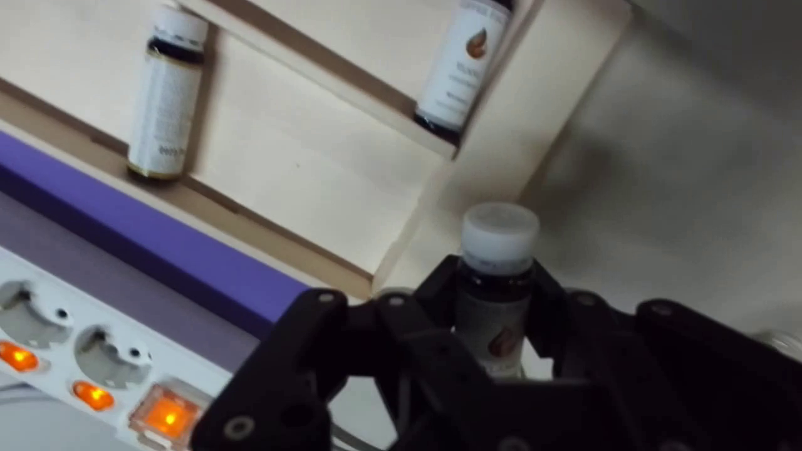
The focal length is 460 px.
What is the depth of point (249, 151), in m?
0.238
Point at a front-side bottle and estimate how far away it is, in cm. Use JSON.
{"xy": [477, 29], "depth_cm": 19.8}
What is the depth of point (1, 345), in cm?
24.0
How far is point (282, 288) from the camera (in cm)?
27.0
